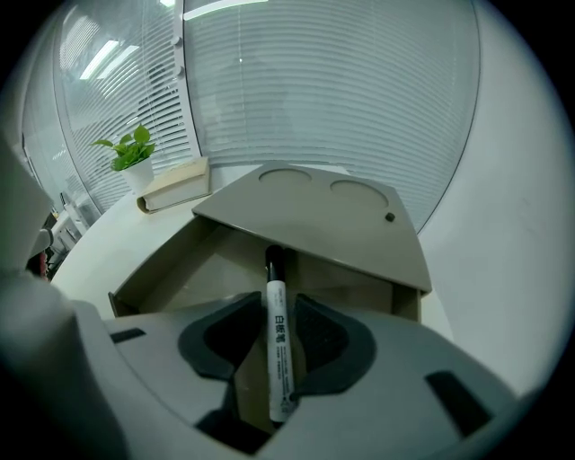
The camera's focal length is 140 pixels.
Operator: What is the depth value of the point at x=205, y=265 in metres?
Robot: 0.136
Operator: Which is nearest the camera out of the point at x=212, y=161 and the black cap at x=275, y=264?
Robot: black cap at x=275, y=264
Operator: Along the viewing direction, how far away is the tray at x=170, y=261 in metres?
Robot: 0.124
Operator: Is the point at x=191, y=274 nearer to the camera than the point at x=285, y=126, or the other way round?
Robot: point at x=191, y=274
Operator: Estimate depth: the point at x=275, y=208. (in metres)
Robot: 0.140
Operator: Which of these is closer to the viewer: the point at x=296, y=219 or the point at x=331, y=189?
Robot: point at x=296, y=219
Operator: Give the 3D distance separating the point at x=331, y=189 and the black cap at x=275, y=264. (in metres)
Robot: 0.126
